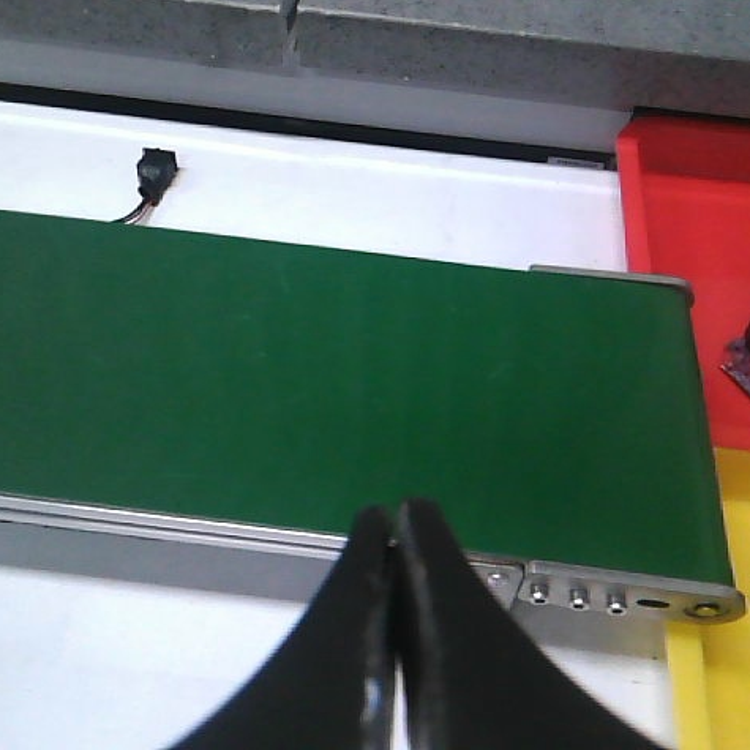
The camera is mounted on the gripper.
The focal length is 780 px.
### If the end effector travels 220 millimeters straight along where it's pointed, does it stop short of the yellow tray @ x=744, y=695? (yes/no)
no

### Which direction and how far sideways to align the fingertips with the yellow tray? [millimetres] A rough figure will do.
Around 142 millimeters to the right.

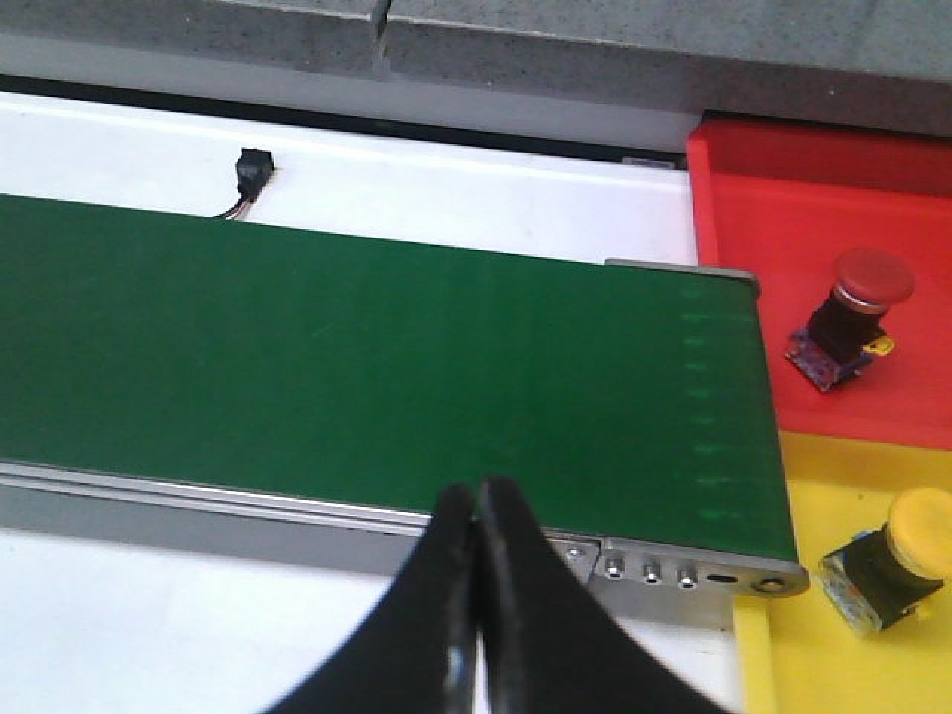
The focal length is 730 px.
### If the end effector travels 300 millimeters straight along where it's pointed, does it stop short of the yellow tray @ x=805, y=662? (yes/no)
no

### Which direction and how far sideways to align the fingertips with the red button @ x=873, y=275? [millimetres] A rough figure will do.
Around 195 millimeters to the right.

